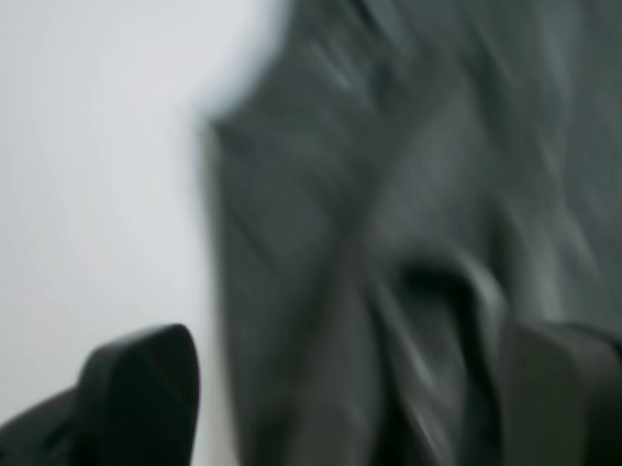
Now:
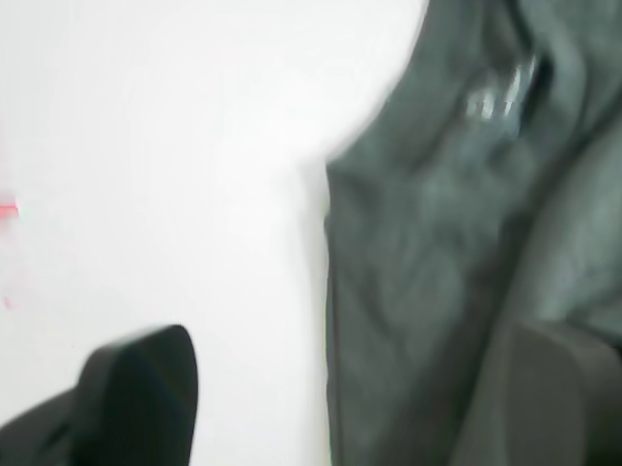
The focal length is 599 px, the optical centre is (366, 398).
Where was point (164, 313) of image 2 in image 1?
[82, 240]
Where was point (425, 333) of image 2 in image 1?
[295, 256]
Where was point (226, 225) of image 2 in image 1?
[133, 172]
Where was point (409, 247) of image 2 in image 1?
[282, 191]
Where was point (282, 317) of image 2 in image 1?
[179, 243]
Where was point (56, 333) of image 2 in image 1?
out of view
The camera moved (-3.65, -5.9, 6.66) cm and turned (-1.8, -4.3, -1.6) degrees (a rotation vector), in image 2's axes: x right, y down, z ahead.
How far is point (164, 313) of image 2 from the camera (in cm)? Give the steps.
Match in image 1: (82, 240)
Lens distortion: small
Without the rotation = (82, 240) rotated by (1.8, 4.3, 1.6) degrees = (138, 218)
Shift in y = 218 - 313 = -95 px
Pixels from centre = 218 - 398 = -180 px
Depth = (focal length * move down - pixels from centre * move ahead) / shift = (599 * (-5.9) - (-180) * 6.66) / (-95) = (-3534.1 - (-1198.8)) / (-95) = -2335.3 / (-95) = 24.6 cm
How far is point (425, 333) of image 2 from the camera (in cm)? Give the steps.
Match in image 1: (295, 256)
Lens distortion: small
Without the rotation = (295, 256) rotated by (1.8, 4.3, 1.6) degrees = (344, 236)
Shift in y = 236 - 333 = -97 px
Pixels from centre = 236 - 398 = -162 px
Depth = (focal length * move down - pixels from centre * move ahead) / shift = (599 * (-5.9) - (-162) * 6.66) / (-97) = (-3534.1 - (-1078.92)) / (-97) = -2455.18 / (-97) = 25.3 cm
